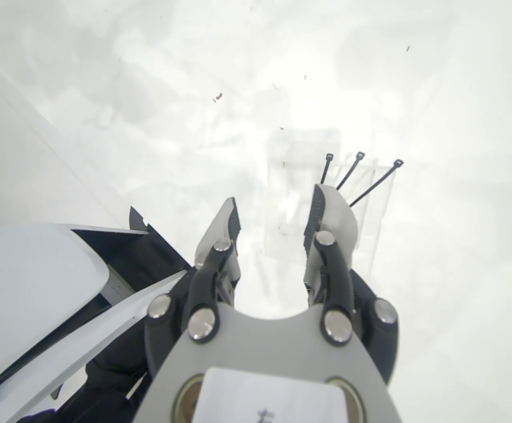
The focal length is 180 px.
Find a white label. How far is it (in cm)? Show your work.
Pixel: (232, 395)
Endpoints: (199, 395), (344, 395)
Apparent size = 344 − 199 = 145 px
Real size ≈ 3.6 cm
Distance from the camera = focal length × real size ÷ apparent size = 180 × 3.6 ÷ 145 = 4.5 cm
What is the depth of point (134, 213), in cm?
77.1
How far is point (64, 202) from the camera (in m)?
1.480
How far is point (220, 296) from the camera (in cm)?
6.7
